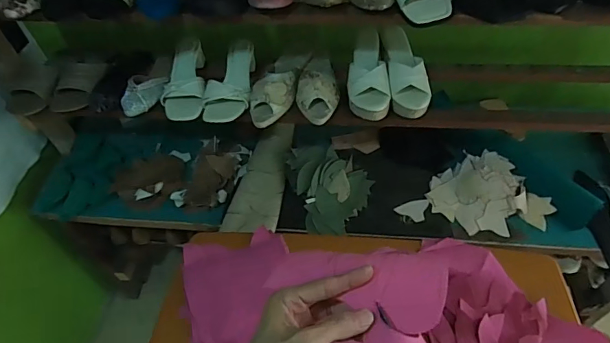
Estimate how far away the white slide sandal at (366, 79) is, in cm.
90.8
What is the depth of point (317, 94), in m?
0.902
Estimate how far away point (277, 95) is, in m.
0.906
